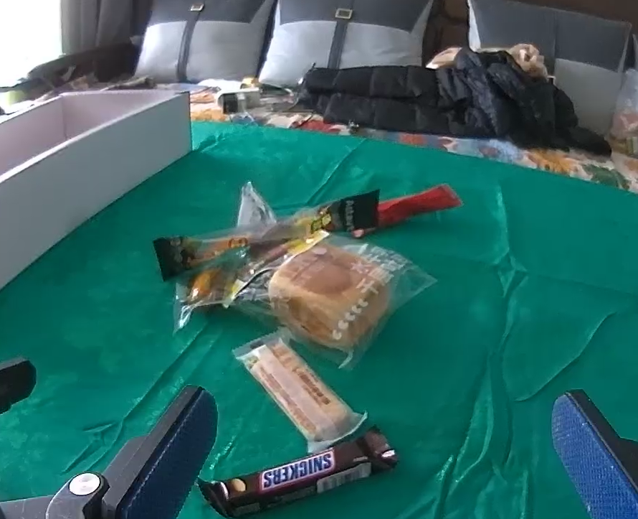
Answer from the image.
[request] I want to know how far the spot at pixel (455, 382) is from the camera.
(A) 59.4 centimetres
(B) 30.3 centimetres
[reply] B
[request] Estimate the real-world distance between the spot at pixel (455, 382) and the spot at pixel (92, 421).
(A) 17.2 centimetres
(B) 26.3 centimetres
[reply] B
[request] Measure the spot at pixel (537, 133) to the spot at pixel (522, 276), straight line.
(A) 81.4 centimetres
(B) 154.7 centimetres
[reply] A
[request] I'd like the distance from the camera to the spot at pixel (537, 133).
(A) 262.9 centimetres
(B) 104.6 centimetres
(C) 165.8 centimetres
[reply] B
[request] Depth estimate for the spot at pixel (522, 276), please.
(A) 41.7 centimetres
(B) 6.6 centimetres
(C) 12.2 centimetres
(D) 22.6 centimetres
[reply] A
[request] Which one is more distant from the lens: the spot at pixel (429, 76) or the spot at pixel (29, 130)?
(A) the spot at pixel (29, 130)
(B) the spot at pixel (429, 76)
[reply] B
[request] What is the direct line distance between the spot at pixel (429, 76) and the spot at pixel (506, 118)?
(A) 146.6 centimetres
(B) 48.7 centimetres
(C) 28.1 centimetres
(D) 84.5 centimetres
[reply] C
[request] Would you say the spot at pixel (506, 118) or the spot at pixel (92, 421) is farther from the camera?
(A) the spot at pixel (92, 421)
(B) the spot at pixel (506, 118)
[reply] B
